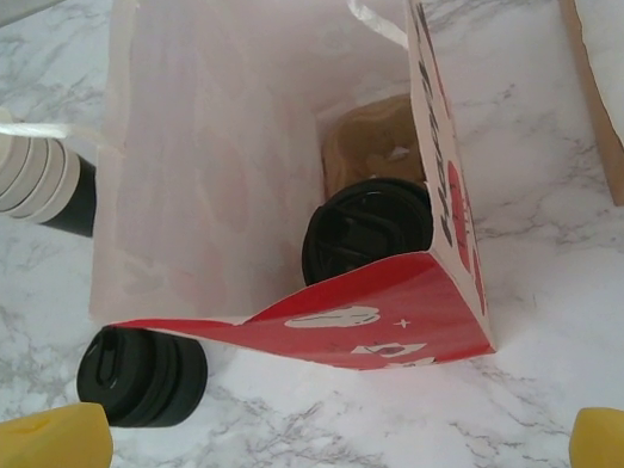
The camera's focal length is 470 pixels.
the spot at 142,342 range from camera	388 millimetres
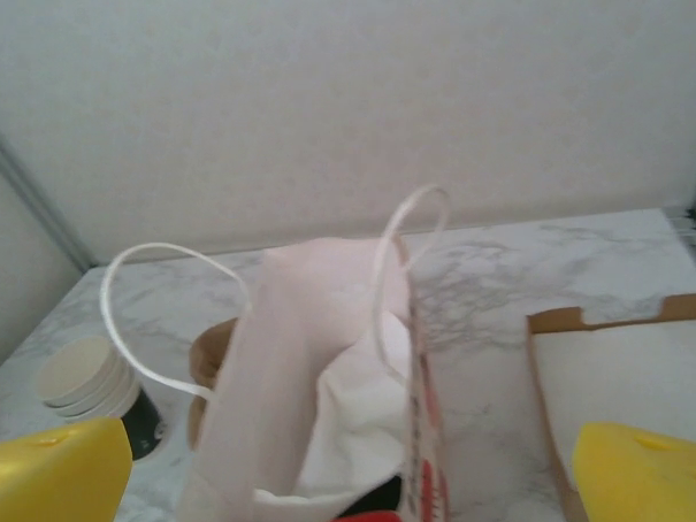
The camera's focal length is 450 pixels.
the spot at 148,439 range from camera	547 millimetres
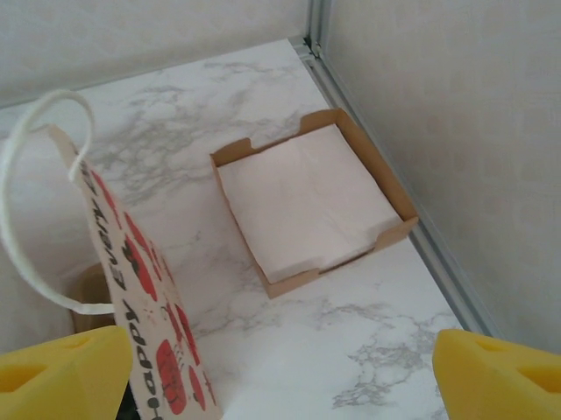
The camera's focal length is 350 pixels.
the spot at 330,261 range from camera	435 millimetres
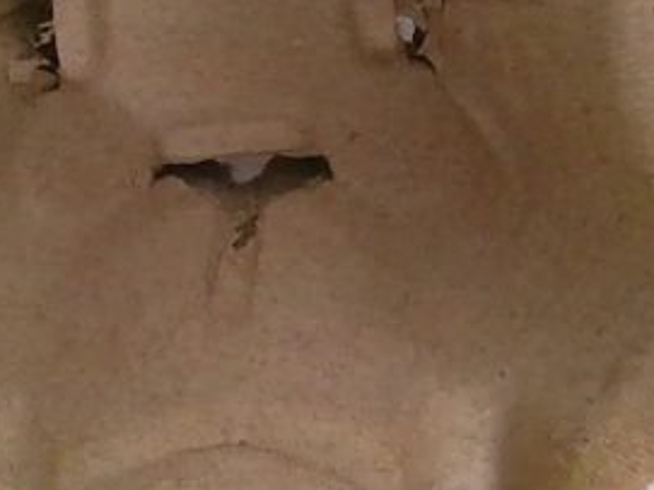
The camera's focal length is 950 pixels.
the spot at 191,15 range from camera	111 millimetres
